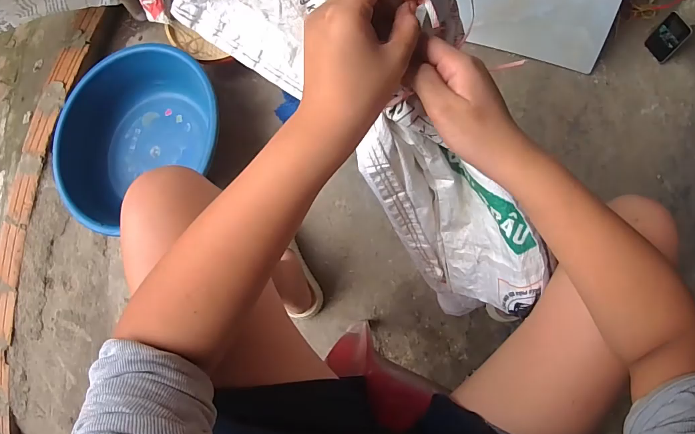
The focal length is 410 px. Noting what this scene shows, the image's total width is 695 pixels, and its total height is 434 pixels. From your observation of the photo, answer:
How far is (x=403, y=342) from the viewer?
0.822m

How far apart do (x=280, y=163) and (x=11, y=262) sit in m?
0.943

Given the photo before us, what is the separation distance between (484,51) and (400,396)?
73.0 centimetres

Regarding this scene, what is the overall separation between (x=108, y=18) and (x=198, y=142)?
45.9 cm

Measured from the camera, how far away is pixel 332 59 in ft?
0.797

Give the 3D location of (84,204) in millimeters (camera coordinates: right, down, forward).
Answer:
(-628, -14, 842)

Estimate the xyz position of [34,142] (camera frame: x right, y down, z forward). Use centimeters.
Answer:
(-78.3, -16.3, 79.7)

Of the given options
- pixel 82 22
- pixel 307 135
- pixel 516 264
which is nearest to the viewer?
pixel 307 135

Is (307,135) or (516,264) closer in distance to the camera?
(307,135)

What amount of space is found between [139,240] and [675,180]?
3.571 feet

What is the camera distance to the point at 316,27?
0.243m

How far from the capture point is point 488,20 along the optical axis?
771 millimetres

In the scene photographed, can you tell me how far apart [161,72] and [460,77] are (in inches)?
31.19

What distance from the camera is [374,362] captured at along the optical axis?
1.707ft

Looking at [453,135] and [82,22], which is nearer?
[453,135]

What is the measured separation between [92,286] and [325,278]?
55.1 centimetres

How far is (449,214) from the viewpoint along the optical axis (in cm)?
44.6

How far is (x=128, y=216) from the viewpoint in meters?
0.339

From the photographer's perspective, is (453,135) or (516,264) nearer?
(453,135)

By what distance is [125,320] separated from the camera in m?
0.274

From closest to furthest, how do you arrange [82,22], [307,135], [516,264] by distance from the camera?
[307,135] → [516,264] → [82,22]

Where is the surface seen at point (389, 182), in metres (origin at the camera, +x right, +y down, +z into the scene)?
(0.043, -0.036, 0.422)

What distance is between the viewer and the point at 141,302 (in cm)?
27.1
